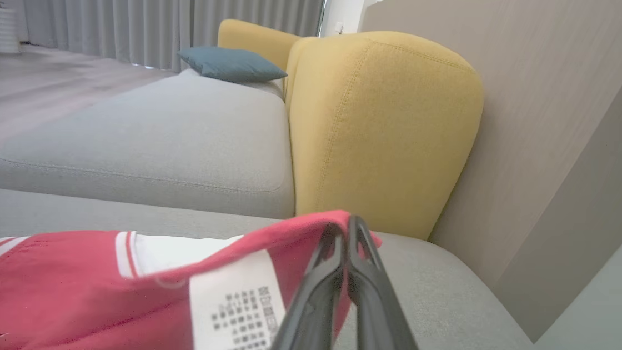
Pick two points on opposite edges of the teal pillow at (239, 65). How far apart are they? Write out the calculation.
True span: about 56.6 cm
Edge pixels: (182, 59), (282, 70)
Span in the image = sqrt((282 - 182)^2 + (70 - 59)^2) = 101 px
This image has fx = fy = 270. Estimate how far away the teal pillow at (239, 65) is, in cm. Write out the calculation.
Depth = focal length * true span / span in the image = 270 * 56.6 / 101 = 151.3 cm
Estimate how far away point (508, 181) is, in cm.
47.9
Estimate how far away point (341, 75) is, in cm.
46.6
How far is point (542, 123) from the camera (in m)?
0.431
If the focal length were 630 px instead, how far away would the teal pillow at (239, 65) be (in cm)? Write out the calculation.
Depth = focal length * true span / span in the image = 630 * 56.6 / 101 = 353.0 cm
